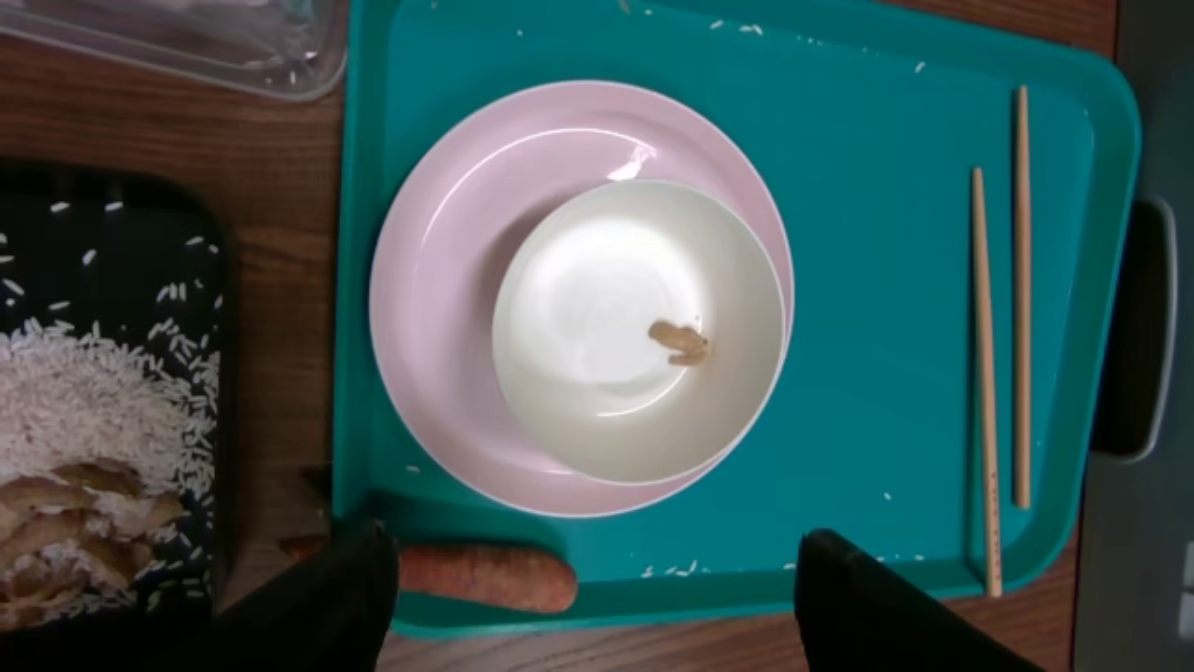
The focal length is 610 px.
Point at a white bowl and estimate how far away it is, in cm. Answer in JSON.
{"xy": [644, 254], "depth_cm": 27.4}
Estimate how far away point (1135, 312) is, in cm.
34.2
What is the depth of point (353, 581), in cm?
7.9
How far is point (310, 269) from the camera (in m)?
0.251
